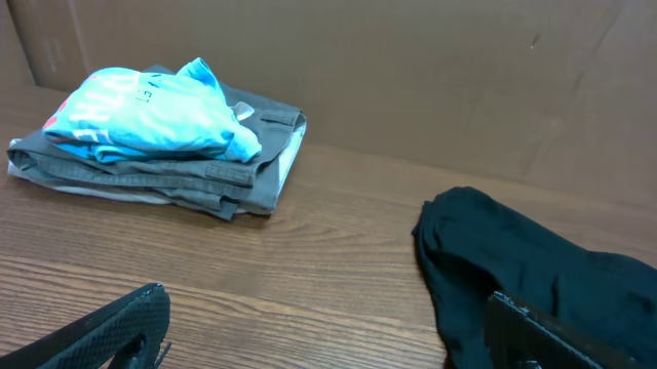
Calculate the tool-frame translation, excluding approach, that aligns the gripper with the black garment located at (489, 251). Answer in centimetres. right by 17.9 centimetres / down by 16.0 centimetres
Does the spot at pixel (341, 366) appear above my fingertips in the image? no
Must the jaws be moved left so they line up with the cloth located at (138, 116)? yes
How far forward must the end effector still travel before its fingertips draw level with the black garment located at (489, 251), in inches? about 9.2 inches
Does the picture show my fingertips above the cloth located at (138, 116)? no
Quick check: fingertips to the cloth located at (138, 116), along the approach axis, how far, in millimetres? about 256 millimetres
